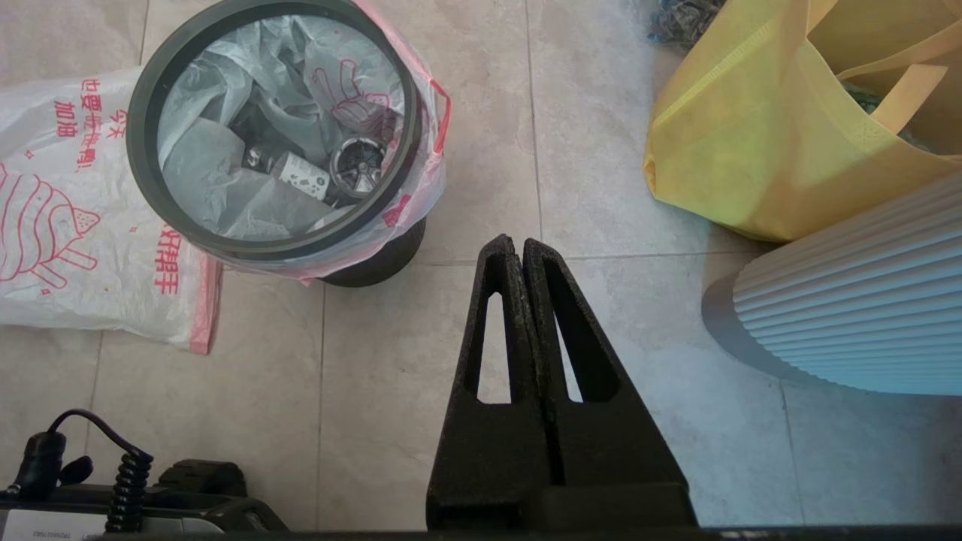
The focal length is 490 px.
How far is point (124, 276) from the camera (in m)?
0.630
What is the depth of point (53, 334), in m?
0.669
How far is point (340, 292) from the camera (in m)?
0.684
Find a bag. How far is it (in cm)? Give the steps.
Position in the image: (101, 269)
Edges: (110, 74), (110, 328)
Apparent size = 328 - 74 = 254 px
Physical size ~ 34.6 cm
Depth = focal length * physical size / apparent size = 490 * 34.6 / 254 = 66.7 cm
